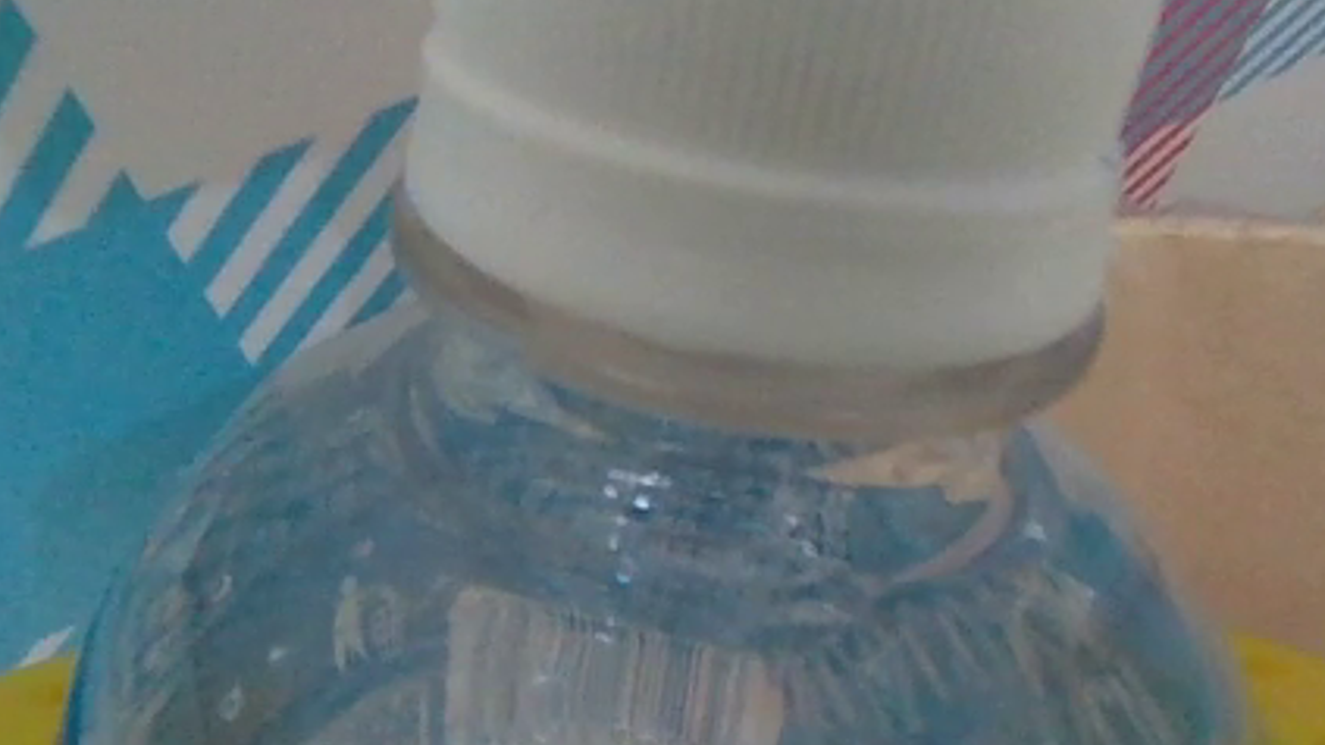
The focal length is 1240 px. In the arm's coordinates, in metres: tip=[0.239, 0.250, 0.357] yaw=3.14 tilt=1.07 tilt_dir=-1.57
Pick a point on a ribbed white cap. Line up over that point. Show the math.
Ribbed white cap: at (794, 10)
Going straight down, the gripper lands at: (638, 682)
Error right in the image ≈ 0.007 m
Error up in the image ≈ 0.014 m
Image right, in the arm's axes = (cos(yaw), sin(yaw)) = (cos(3.14), sin(3.14)) = (-1.000, 0.002)
Image up, in the arm's axes = (-sin(yaw), cos(yaw)) = (-0.002, -1.000)
Move = error right × image right + error up × image up = 0.007 × (-1.000, 0.002) + 0.014 × (-0.002, -1.000) = (-0.007, -0.014) m
New position = tip + move = (0.239, 0.250) + (-0.007, -0.014) = (0.232, 0.236) m
Distance to move = √((-0.007)² + (-0.014)²) = 0.016 m
Lined up before moving (within 0.02 m)? 0.016 < 0.02, so yes
